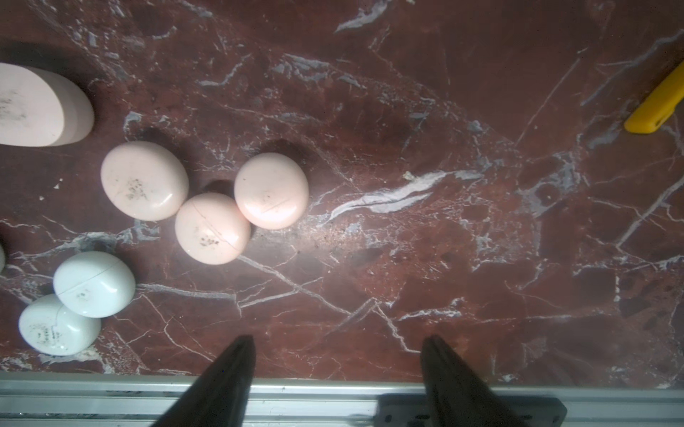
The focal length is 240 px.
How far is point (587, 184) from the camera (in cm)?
18.7
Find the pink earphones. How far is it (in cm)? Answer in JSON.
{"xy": [271, 189], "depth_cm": 15.6}
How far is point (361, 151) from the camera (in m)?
0.172
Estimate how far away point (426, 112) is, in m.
0.165
